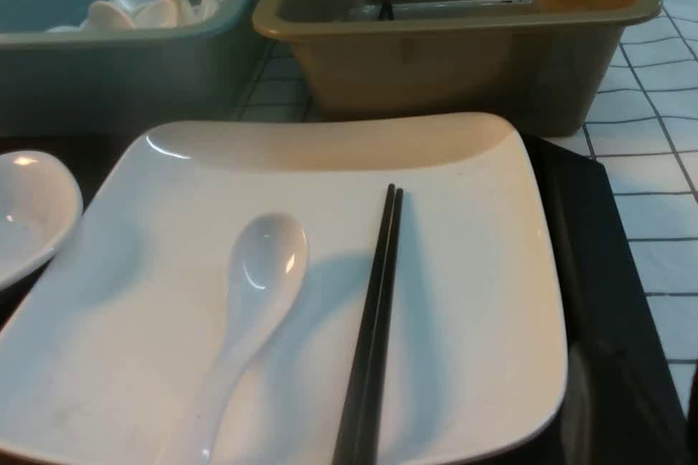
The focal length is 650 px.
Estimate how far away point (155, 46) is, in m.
0.37
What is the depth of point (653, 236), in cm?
34.6
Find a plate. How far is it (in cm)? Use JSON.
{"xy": [482, 271], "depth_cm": 32.0}
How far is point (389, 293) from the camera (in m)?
0.31
